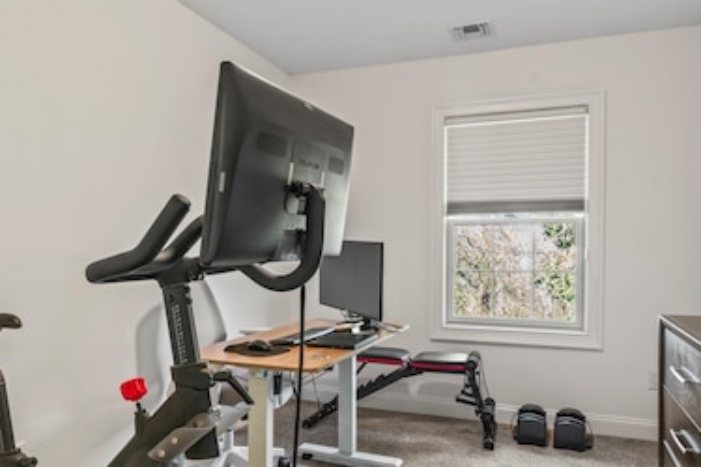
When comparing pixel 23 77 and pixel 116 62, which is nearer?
pixel 23 77

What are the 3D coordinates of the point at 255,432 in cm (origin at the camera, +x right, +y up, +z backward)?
(-39, -81, -217)

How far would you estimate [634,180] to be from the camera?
11.6ft

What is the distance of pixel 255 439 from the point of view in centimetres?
216

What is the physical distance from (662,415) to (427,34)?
2513mm

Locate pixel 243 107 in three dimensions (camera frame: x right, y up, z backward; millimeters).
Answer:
(-194, 227, -982)

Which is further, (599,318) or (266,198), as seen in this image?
(599,318)

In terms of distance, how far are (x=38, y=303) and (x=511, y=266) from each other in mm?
2972

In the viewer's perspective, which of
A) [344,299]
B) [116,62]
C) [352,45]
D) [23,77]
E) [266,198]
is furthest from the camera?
[352,45]

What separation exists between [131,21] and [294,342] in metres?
1.78

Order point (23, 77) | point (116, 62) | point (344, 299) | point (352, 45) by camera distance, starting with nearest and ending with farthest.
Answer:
point (23, 77)
point (116, 62)
point (344, 299)
point (352, 45)

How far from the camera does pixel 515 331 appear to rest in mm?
3777

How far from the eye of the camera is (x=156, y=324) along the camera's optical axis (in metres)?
2.61

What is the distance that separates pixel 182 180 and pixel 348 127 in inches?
77.9

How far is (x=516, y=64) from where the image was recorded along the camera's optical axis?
3775 mm

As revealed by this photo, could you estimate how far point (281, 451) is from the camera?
9.66 ft

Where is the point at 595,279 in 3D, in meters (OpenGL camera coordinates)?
(1.59, -0.30, -3.59)

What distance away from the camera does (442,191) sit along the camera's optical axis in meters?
3.98

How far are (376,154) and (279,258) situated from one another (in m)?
3.09

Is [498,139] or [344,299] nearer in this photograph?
[344,299]

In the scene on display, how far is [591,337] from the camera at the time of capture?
3595mm

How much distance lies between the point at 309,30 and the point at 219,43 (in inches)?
22.6

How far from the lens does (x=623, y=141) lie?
3567mm
